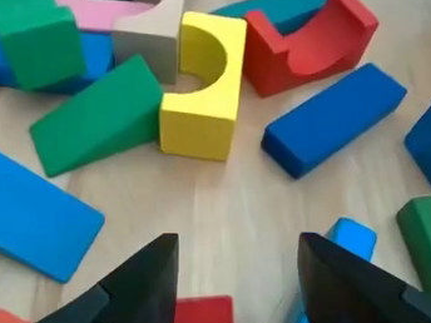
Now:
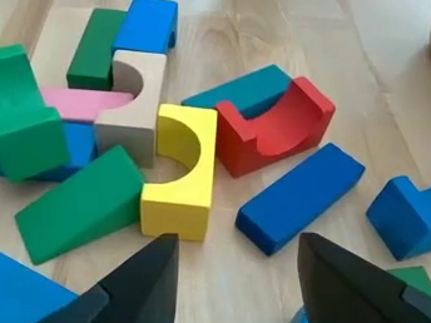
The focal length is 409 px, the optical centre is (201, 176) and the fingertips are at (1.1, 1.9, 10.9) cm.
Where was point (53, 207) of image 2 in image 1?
[68, 119]
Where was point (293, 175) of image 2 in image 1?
[327, 95]
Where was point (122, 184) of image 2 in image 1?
[140, 96]
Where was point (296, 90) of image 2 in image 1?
[335, 3]
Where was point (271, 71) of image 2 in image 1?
out of view
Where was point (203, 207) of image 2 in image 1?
[228, 120]
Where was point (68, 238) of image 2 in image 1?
[83, 151]
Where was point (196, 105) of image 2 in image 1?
[223, 14]
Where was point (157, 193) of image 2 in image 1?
[178, 103]
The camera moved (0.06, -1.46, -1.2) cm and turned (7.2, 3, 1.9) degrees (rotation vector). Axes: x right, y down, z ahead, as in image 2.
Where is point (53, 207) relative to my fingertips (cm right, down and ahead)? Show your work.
Same point in image 1: (68, 119)
Lens distortion: small
Corrected for the turn = (68, 119) rotated by (-7.2, -3, -1.9) degrees = (44, 175)
Shift in y = 175 - 207 = -32 px
Pixels from centre = 175 - 176 = -1 px
Depth = (focal length * move down - pixels from centre * move ahead) / shift = (409 * (-1.46) - (-1) * (-1.2)) / (-32) = (-597.14 - 1.2) / (-32) = -598.34 / (-32) = 18.7 cm
Right of the camera = (x - centre x) * depth / focal length = (53 - 201) * 18.7 / 409 = -6.8 cm
Down from the camera = (y - centre y) * depth / focal length = (207 - 176) * 18.7 / 409 = 1.4 cm
Offset = (right, down, depth) - fingertips = (-6.8, 1.4, 18.7) - (1.1, 1.9, 10.9) = (-7.9, -0.5, 7.8) cm
Between the fingers? no
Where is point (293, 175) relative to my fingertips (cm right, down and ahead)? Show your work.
Same point in image 1: (327, 95)
Lens distortion: small
Corrected for the turn = (327, 95) rotated by (-7.2, -3, -1.9) degrees = (300, 145)
Shift in y = 145 - 175 = -30 px
Pixels from centre = 145 - 176 = -31 px
Depth = (focal length * move down - pixels from centre * move ahead) / shift = (409 * (-1.46) - (-31) * (-1.2)) / (-30) = (-597.14 - 37.2) / (-30) = -634.34 / (-30) = 21.1 cm
Right of the camera = (x - centre x) * depth / focal length = (293 - 201) * 21.1 / 409 = 4.7 cm
Down from the camera = (y - centre y) * depth / focal length = (175 - 176) * 21.1 / 409 = -0.1 cm
Offset = (right, down, depth) - fingertips = (4.7, -0.1, 21.1) - (1.1, 1.9, 10.9) = (3.6, -2.0, 10.2) cm
Between the fingers? no
